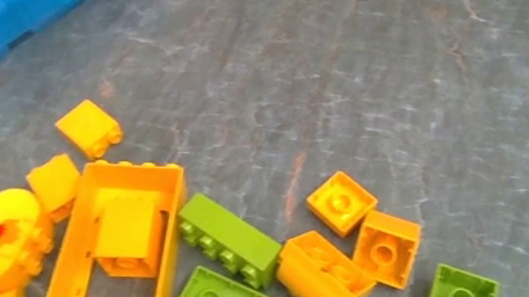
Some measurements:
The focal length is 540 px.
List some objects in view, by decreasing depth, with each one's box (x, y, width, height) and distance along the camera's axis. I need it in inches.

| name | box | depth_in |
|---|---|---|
| orange toy brick | [56, 99, 67, 61] | 15.5 |
| orange rounded toy block | [26, 153, 54, 69] | 14.4 |
| orange toy brick | [307, 171, 70, 66] | 13.5 |
| orange toy brick | [95, 197, 66, 81] | 12.6 |
| green toy brick | [179, 194, 102, 94] | 12.0 |
| orange toy brick | [353, 210, 67, 79] | 12.0 |

